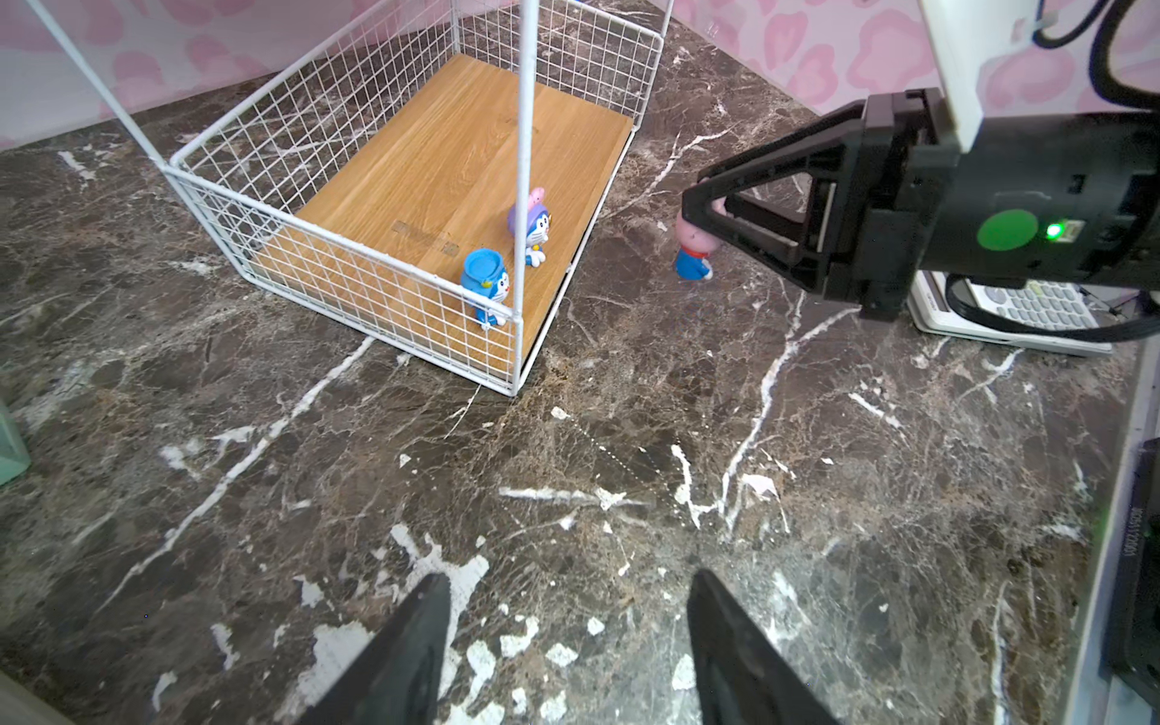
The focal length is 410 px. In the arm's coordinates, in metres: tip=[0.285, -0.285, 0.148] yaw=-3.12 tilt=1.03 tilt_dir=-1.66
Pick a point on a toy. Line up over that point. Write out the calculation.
Toy: pixel (545, 222)
Going straight down, the gripper lands at: (523, 611)
Error right in the image ≈ 0.000 m
Error up in the image ≈ 0.207 m
Image right, in the arm's axes = (cos(yaw), sin(yaw)) = (cos(-3.12), sin(-3.12)) = (-1.000, -0.022)
Image up, in the arm's axes = (-sin(yaw), cos(yaw)) = (0.022, -1.000)
Move = error right × image right + error up × image up = 0.000 × (-1.000, -0.022) + 0.207 × (0.022, -1.000) = (0.005, -0.207) m
New position = tip + move = (0.285, -0.285) + (0.005, -0.207) = (0.290, -0.492) m
Length of the move = √(0.005² + (-0.207)²) = 0.207 m
Lined up before the move (within 0.02 m)? 0.207 ≥ 0.02, so no
